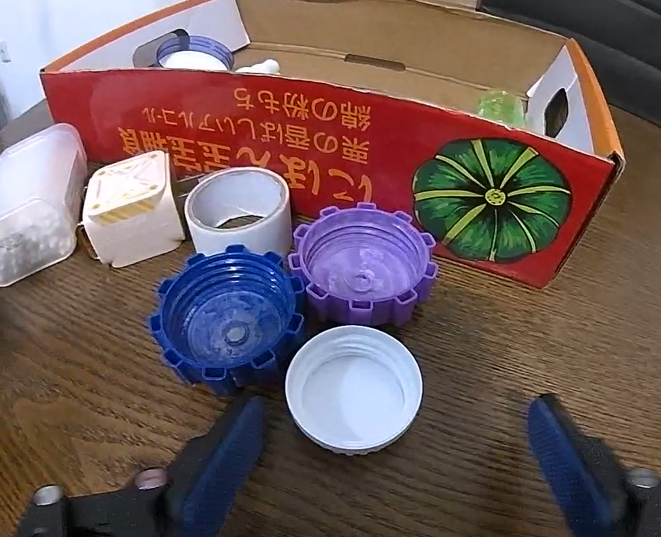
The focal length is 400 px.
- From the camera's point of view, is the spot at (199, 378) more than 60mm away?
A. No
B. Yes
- B.
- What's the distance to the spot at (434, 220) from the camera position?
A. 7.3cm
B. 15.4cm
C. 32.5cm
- B.
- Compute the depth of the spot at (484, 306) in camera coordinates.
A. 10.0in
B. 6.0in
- B.
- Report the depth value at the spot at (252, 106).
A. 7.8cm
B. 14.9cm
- B.
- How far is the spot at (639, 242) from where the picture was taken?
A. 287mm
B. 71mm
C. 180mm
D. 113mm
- C.
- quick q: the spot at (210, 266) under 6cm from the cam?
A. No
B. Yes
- A.
